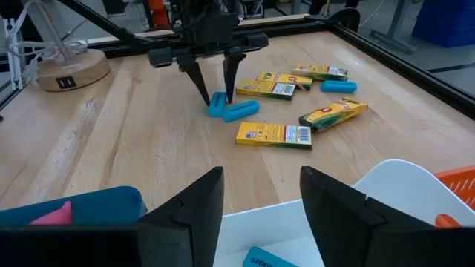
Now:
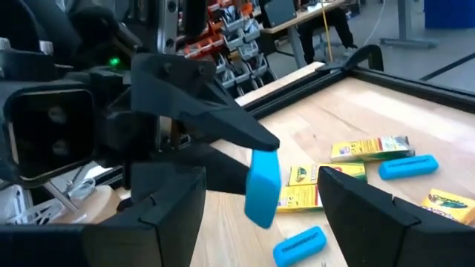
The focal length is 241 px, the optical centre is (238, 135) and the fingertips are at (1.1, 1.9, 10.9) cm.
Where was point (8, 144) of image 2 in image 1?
out of view
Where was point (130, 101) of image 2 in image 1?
out of view
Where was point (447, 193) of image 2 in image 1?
[352, 98]
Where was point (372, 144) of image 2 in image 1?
[323, 68]
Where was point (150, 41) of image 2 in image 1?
out of view
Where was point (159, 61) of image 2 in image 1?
out of view
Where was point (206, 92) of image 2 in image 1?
out of view
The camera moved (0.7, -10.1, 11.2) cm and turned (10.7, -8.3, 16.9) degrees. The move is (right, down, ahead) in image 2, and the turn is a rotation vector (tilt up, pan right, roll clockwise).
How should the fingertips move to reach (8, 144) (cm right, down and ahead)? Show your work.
Same point in image 1: out of view, so can't triangulate
Depth: about 10.5 cm
Right of the camera: about -10.2 cm
Down from the camera: about 0.4 cm
From the fingertips = (right, down, depth) - fingertips = (-10.2, 0.4, 10.5) - (1.1, 1.9, 10.9) = (-11.3, -1.5, -0.4) cm
Between the fingers? no
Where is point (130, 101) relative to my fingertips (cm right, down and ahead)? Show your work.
Same point in image 1: out of view, so can't triangulate
Depth: about 14.4 cm
Right of the camera = (x - centre x) * depth / focal length = (130 - 238) * 14.4 / 241 = -6.5 cm
Down from the camera = (y - centre y) * depth / focal length = (101 - 135) * 14.4 / 241 = -2.0 cm
From the fingertips = (right, down, depth) - fingertips = (-6.5, -2.0, 14.4) - (1.1, 1.9, 10.9) = (-7.6, -3.9, 3.5) cm
Between the fingers? no
